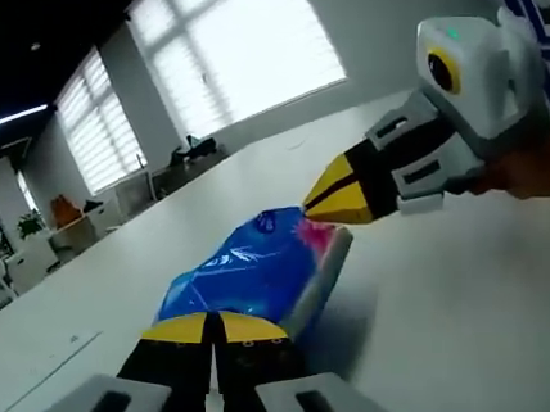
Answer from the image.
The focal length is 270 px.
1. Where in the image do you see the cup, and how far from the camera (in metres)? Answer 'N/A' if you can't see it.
N/A
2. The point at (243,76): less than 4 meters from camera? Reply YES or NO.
YES.
